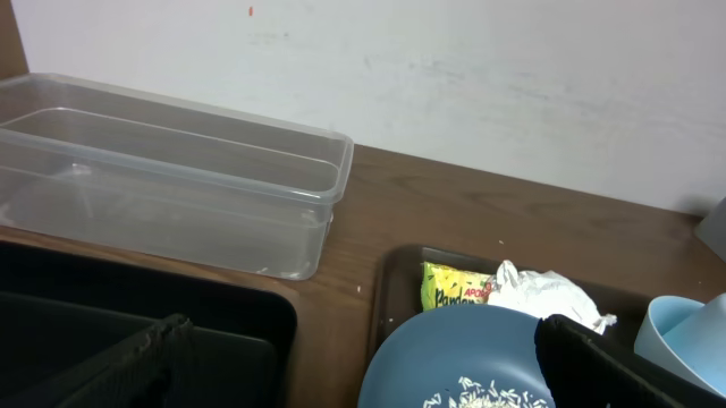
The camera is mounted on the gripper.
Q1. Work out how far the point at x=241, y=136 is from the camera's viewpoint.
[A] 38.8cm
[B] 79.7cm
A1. A

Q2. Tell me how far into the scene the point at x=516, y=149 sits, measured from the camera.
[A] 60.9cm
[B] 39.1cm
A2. A

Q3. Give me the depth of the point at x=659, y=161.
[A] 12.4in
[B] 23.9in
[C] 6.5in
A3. B

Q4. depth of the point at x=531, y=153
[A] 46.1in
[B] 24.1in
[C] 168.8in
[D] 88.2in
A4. B

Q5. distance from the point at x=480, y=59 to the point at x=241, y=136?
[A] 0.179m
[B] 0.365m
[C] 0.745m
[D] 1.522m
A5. B

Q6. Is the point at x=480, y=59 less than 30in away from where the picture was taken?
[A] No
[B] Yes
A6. B

